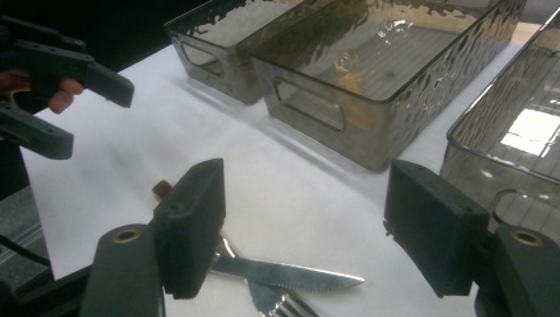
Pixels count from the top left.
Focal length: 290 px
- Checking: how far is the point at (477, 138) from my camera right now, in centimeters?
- 21.6 centimeters
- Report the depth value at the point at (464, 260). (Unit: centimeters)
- 7.0 centimeters
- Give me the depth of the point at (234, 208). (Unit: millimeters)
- 252 millimeters
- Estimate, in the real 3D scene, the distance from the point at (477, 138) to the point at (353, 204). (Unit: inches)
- 4.2 inches
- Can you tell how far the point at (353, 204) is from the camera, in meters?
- 0.230 meters
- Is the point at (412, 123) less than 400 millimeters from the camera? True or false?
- true
